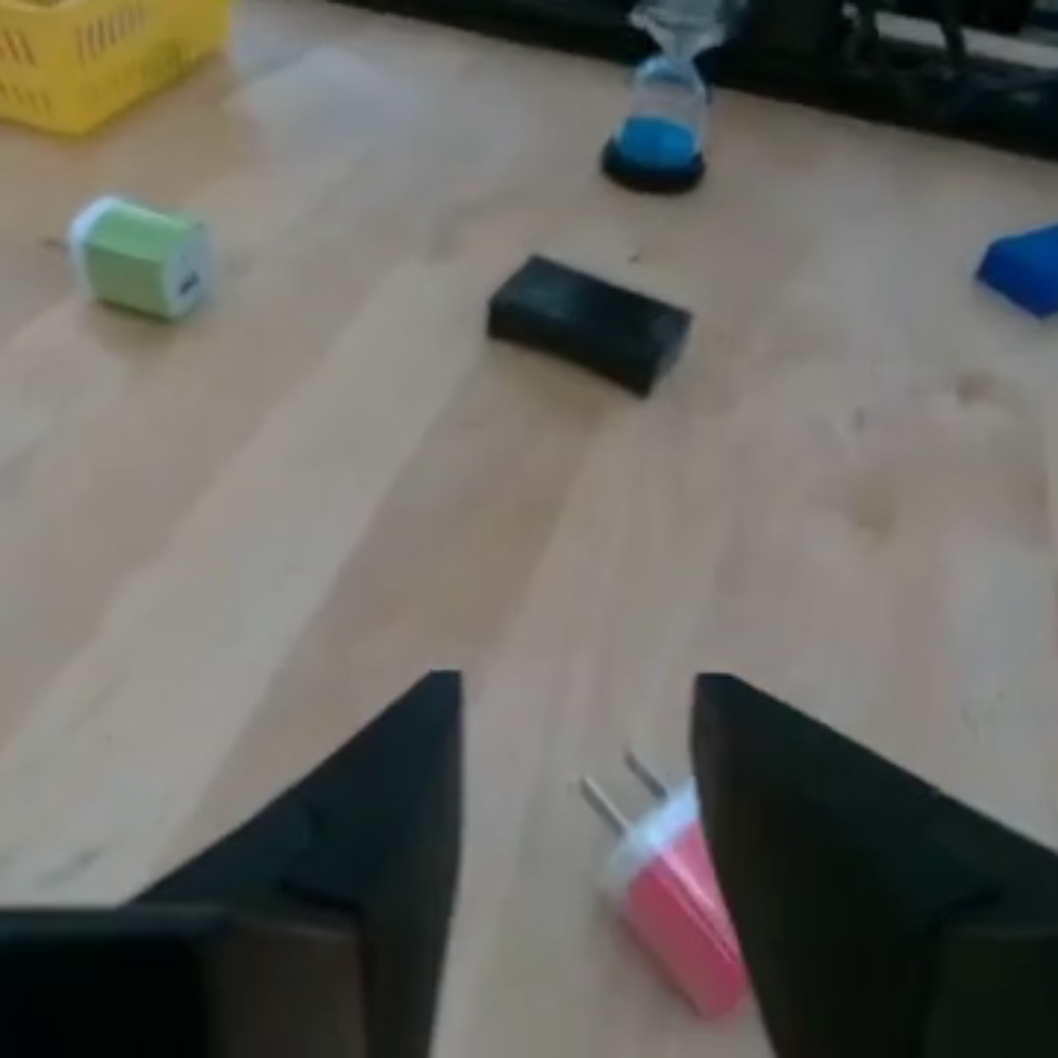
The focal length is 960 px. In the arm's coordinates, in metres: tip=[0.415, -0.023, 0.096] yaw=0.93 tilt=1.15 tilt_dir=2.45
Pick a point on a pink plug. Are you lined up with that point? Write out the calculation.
Pink plug: at (671, 886)
Spot straight below the gripper: (479, 1019)
Gap right in the image ≈ 0.032 m
Gap up in the image ≈ 0.015 m
Image right, in the arm's axes = (cos(yaw), sin(yaw)) = (cos(0.93), sin(0.93)) = (0.598, 0.802)
Image up, in the arm's axes = (-sin(yaw), cos(yaw)) = (-0.802, 0.598)
Move = gap right × image right + gap up × image up = 0.032 × (0.598, 0.802) + 0.015 × (-0.802, 0.598) = (0.007, 0.035) m
Target = tip + move = (0.415, -0.023) + (0.007, 0.035) = (0.422, 0.012) m
Distance to move = √(0.007² + 0.035²) = 0.036 m
Lined up (within 0.02 m)? 0.036 ≥ 0.02, so no
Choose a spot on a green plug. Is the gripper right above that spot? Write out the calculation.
Green plug: at (142, 254)
Spot straight below the gripper: (479, 1019)
Gap right in the image ≈ -0.112 m
Gap up in the image ≈ 0.214 m
Image right, in the arm's axes = (cos(yaw), sin(yaw)) = (cos(0.93), sin(0.93)) = (0.598, 0.802)
Image up, in the arm's axes = (-sin(yaw), cos(yaw)) = (-0.802, 0.598)
Move = gap right × image right + gap up × image up = -0.112 × (0.598, 0.802) + 0.214 × (-0.802, 0.598) = (-0.239, 0.038) m
Target = tip + move = (0.415, -0.023) + (-0.239, 0.038) = (0.176, 0.015) m
Distance to move = √((-0.239)² + 0.038²) = 0.242 m
Lined up (within 0.02 m)? 0.242 ≥ 0.02, so no
